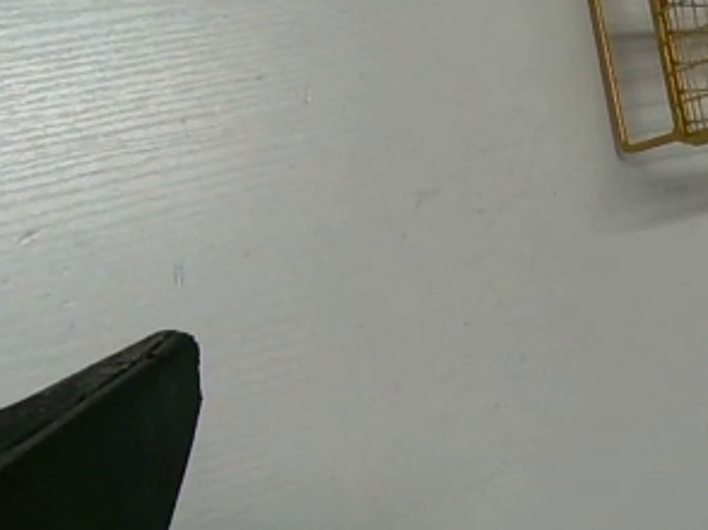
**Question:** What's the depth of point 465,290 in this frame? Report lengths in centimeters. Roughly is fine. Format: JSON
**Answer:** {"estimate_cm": 38}

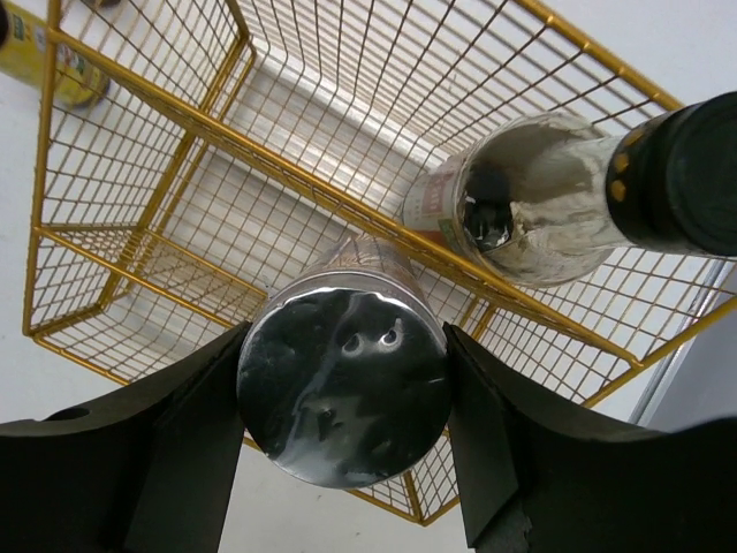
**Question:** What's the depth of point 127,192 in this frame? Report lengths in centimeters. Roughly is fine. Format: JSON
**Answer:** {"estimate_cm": 32}

